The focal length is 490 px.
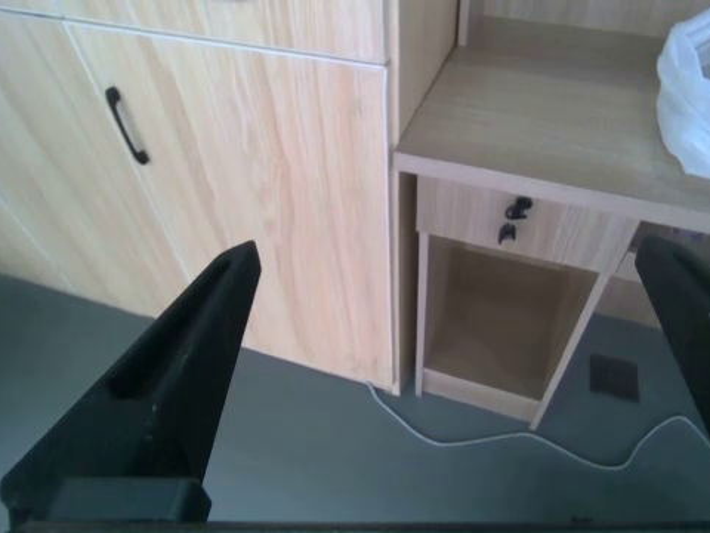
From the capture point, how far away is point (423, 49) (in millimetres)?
593

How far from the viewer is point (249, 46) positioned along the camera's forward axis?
547 millimetres

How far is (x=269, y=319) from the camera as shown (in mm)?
928

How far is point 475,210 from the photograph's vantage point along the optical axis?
1.973 ft

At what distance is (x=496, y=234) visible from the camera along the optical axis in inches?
24.27

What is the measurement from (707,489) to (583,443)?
0.766ft

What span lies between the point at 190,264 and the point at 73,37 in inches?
15.22

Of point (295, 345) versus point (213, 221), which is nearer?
point (213, 221)

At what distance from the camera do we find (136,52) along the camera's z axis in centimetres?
60.9

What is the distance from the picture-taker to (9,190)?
37.21 inches

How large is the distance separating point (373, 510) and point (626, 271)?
0.621 meters

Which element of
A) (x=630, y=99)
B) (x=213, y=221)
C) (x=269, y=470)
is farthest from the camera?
(x=269, y=470)

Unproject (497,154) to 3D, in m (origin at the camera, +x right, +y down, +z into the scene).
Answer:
(0.169, -0.131, 0.562)

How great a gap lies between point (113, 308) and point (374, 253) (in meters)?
0.847

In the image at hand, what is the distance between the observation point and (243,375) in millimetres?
1097

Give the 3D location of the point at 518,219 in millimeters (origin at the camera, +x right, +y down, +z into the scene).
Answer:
(203, -58, 587)

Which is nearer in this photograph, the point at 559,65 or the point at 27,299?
the point at 559,65
